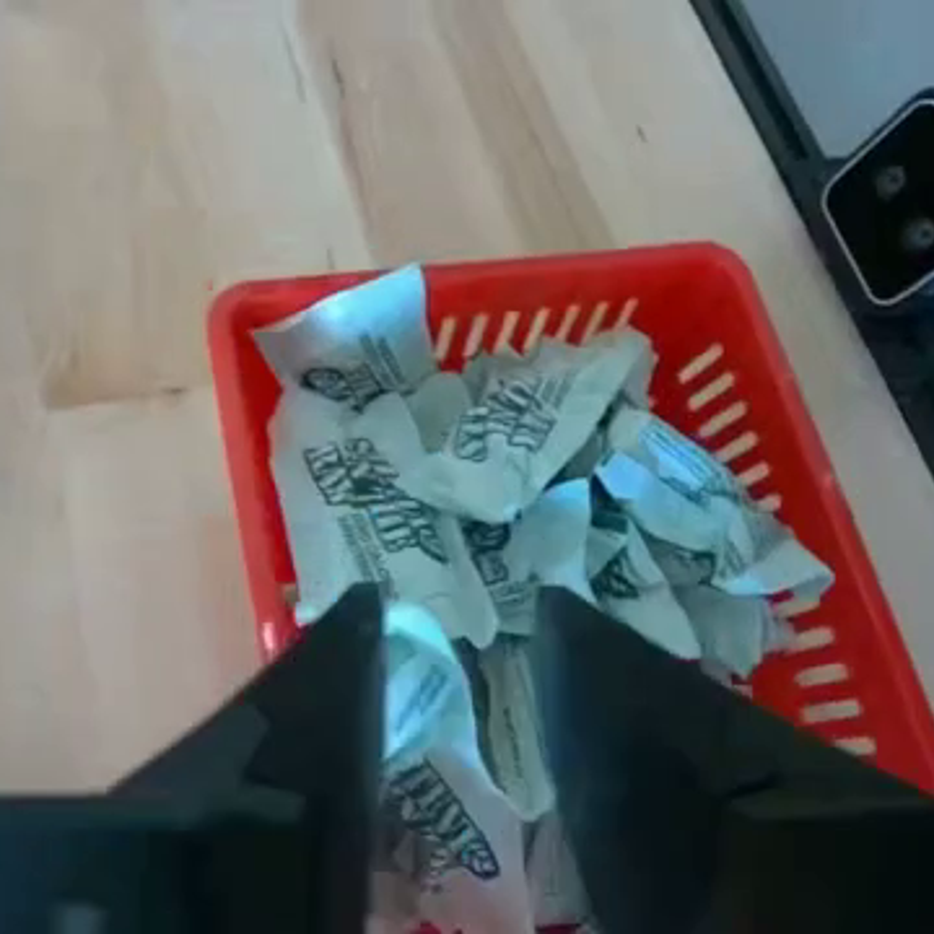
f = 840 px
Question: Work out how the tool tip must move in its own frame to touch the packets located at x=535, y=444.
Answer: That's 1.7 cm right, 0.7 cm up and 5.3 cm forward.

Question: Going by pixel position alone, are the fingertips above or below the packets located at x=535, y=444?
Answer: The fingertips appear below the packets located at x=535, y=444 in the picture.

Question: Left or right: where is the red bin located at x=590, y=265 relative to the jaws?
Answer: Right, as far as I can tell.

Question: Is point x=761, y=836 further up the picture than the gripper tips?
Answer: No.

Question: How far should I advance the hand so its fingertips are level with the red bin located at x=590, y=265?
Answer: Close to 7.9 cm.

